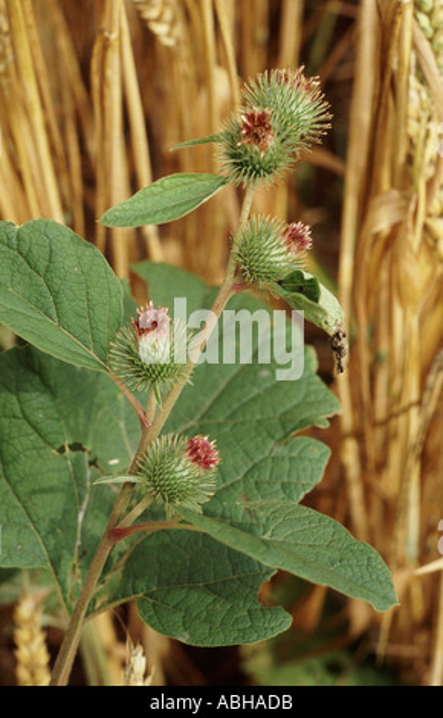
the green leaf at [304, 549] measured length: 75 mm
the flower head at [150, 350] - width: 26 mm
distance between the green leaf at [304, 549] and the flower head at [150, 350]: 86 mm
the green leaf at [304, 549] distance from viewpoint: 399 mm
